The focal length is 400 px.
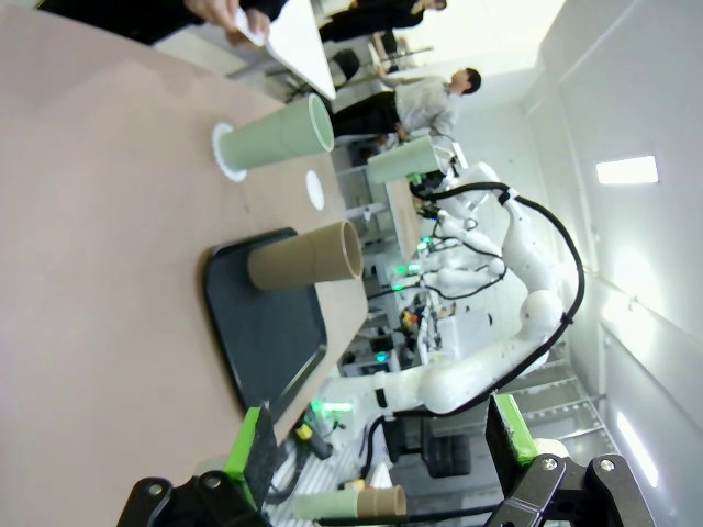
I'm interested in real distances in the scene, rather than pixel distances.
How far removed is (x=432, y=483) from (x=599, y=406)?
2.07 meters

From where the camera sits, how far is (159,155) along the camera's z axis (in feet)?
1.44

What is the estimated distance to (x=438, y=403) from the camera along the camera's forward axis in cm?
97.0

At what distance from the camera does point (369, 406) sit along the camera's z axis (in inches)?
41.36

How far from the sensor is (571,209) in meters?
3.99

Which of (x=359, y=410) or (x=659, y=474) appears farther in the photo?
(x=659, y=474)

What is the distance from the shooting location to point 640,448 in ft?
9.05

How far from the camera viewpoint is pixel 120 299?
0.35 metres

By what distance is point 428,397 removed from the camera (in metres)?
0.99

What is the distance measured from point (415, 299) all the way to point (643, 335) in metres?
2.14

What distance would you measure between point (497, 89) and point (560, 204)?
1.55m

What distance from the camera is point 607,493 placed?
6.5 centimetres

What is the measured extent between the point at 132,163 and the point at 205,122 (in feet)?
0.62

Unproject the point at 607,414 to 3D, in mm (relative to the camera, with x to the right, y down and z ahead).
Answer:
(2768, 1559, 3527)

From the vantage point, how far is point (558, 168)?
4.12 meters

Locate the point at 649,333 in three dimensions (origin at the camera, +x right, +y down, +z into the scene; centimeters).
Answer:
(251.6, 53.2, 270.6)

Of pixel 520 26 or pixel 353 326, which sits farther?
pixel 520 26

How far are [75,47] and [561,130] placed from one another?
450.1 centimetres

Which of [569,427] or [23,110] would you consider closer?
[23,110]

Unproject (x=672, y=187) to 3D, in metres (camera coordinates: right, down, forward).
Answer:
(2.237, -0.579, 2.115)

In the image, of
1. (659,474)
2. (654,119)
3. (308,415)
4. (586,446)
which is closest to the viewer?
(308,415)

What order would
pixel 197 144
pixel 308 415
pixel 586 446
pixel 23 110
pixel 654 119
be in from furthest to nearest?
pixel 586 446 > pixel 654 119 > pixel 308 415 > pixel 197 144 > pixel 23 110

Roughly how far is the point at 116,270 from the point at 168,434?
0.18 metres
